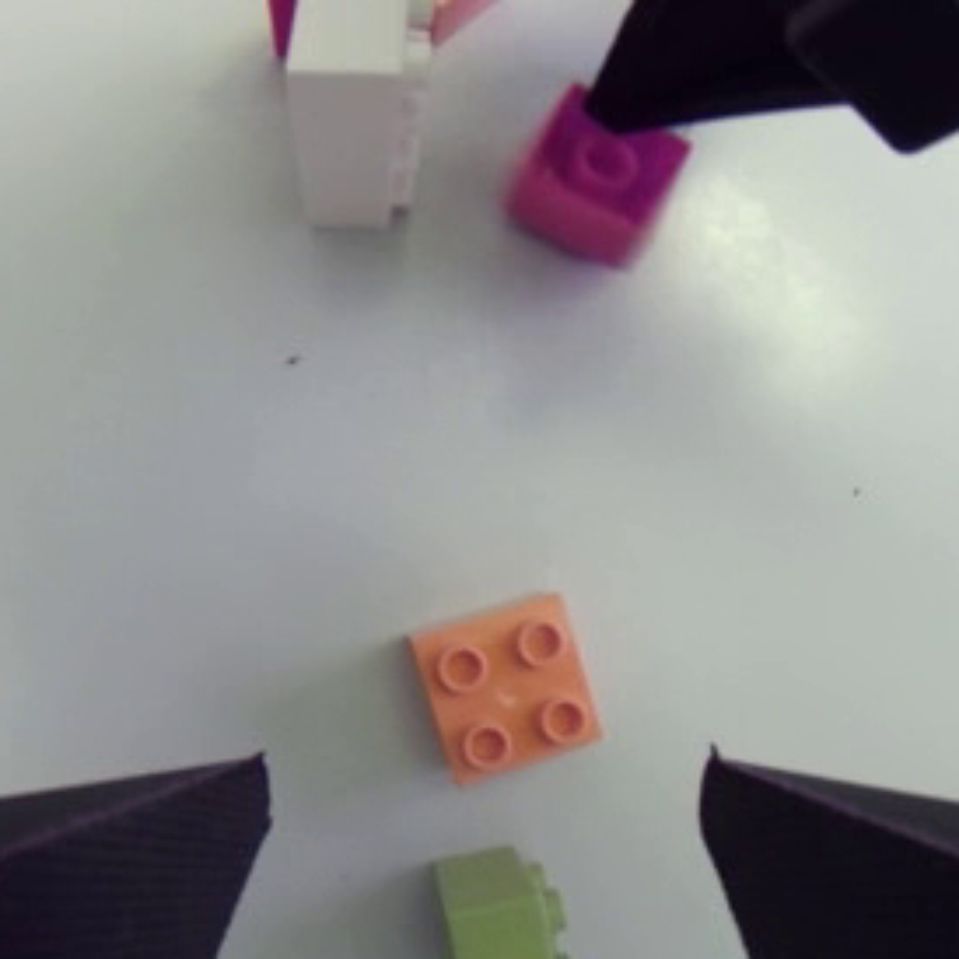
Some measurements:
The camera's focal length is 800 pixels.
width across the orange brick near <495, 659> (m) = 0.032
